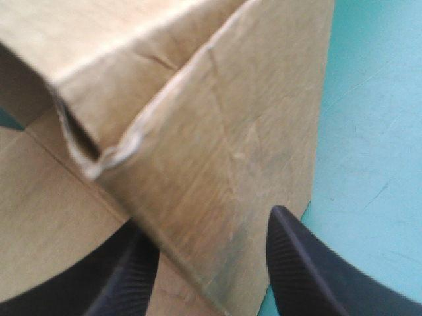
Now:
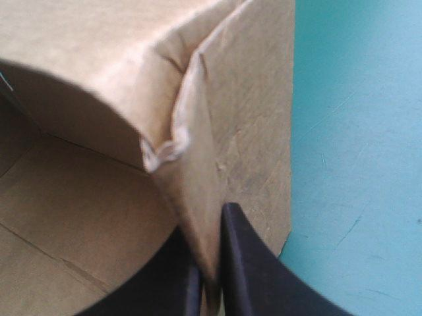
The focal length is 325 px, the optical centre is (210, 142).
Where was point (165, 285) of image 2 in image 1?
on the gripper
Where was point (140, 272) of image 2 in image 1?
on the gripper
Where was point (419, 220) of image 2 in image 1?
out of view
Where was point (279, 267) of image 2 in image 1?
on the gripper
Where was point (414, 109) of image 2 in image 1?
out of view
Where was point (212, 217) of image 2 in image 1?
moved
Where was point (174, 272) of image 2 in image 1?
on the gripper
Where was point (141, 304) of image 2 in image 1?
on the gripper
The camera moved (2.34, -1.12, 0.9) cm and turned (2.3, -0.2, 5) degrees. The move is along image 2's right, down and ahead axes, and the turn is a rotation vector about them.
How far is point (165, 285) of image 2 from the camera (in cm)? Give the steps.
Match in image 1: it moves with the camera, so can't triangulate
Depth ~ 6.9 cm
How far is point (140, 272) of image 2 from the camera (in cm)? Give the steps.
Match in image 1: it moves with the camera, so can't triangulate
Depth ~ 7.5 cm
